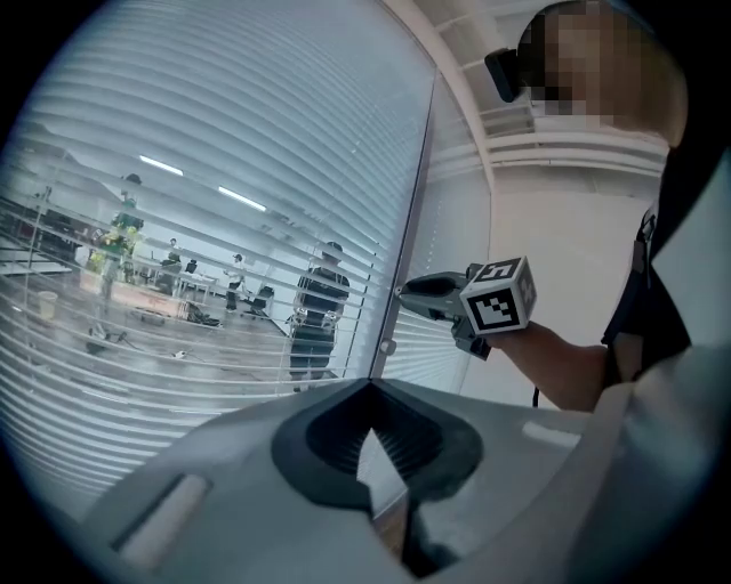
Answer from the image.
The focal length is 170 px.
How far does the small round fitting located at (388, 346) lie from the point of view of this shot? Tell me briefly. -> Maybe 322 millimetres.
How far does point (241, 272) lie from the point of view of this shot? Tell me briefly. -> Maybe 174 millimetres.
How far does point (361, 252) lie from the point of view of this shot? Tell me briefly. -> Maybe 298 millimetres.
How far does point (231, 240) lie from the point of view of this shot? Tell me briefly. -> Maybe 161 millimetres.
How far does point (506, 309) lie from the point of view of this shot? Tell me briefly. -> Maybe 159 millimetres.
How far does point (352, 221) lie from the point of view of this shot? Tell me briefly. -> Maybe 276 millimetres.
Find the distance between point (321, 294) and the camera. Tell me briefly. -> Roughly 254 millimetres.
